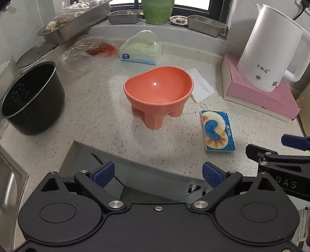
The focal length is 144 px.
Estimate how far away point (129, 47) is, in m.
0.412
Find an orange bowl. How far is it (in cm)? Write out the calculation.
Pixel: (158, 87)
Edges: (150, 70), (174, 116)
Size in the image = sqrt((174 - 150)**2 + (116 - 70)**2) = 52 px
Real size ~ 12.0 cm
Depth = focal length * real size / size in the image = 144 * 12.0 / 52 = 33.2 cm
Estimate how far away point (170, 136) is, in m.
0.301
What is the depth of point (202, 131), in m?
0.312
